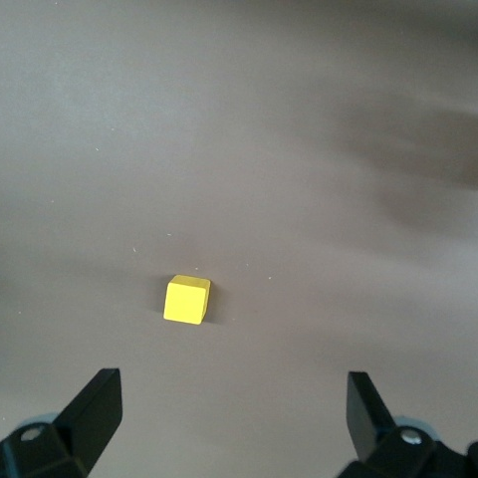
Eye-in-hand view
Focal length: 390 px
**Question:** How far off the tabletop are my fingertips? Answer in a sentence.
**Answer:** I'd estimate 37.4 cm.

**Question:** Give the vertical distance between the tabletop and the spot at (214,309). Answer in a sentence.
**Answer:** Its height is 0.0 cm.

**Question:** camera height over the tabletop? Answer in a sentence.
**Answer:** The camera is at 52.7 cm.

